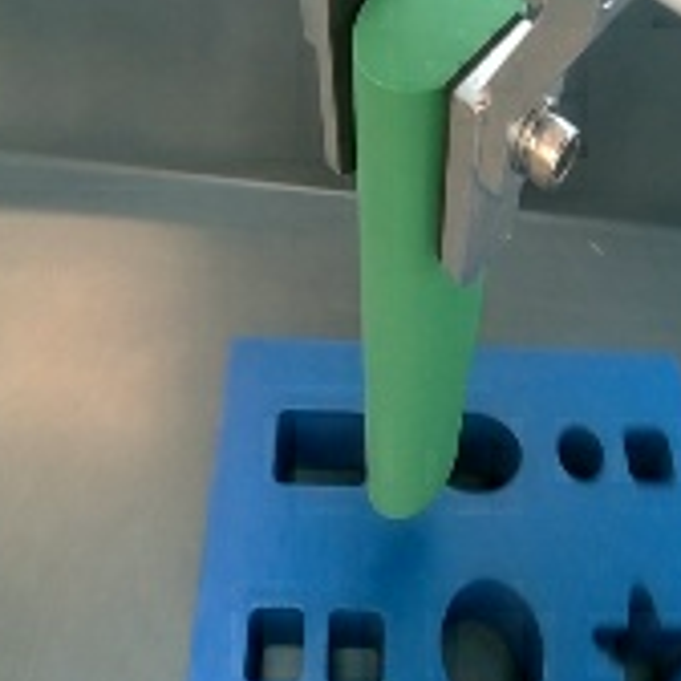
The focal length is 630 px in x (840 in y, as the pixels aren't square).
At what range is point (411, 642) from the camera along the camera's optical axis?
260mm

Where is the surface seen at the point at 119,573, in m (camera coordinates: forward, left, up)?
(0.325, 0.110, -0.087)

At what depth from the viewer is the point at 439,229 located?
0.140 meters

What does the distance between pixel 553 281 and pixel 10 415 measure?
0.328m

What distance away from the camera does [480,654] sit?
0.986 ft

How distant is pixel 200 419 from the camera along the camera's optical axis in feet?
1.181

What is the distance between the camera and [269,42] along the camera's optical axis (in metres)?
0.382

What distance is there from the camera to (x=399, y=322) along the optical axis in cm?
16.0

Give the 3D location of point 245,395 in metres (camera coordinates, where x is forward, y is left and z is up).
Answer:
(0.309, 0.045, -0.020)

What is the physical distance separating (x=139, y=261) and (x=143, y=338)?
0.045 m

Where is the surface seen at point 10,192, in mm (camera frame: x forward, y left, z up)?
(432, 219, 74)

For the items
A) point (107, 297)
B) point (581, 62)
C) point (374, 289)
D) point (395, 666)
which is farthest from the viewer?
point (107, 297)

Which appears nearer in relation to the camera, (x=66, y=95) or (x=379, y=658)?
(x=379, y=658)

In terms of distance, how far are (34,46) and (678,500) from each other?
415mm

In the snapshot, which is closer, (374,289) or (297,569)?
(374,289)

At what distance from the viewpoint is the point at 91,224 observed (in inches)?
16.53

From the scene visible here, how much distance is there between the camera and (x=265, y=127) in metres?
0.413

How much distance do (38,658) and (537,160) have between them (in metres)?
0.301

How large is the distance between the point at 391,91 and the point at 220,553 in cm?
20.3

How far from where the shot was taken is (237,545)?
0.279m

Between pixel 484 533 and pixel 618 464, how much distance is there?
0.234 feet

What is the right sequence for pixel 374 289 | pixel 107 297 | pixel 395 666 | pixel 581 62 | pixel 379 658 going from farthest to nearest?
pixel 107 297
pixel 581 62
pixel 379 658
pixel 395 666
pixel 374 289

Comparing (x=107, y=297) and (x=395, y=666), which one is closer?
(x=395, y=666)
